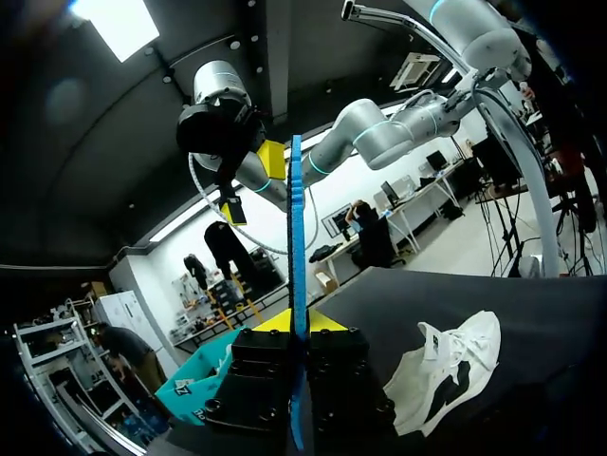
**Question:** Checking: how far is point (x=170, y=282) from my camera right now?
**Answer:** approx. 316 centimetres

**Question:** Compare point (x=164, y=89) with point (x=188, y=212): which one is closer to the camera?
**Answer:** point (x=164, y=89)

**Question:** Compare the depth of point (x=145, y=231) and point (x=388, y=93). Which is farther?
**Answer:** point (x=388, y=93)

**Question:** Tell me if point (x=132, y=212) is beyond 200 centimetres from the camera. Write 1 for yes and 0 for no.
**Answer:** 1

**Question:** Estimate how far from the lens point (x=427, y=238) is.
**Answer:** approx. 293 centimetres

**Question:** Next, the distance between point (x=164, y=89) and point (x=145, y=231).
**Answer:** approx. 250 centimetres

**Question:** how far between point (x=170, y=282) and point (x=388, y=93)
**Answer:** approx. 598 centimetres

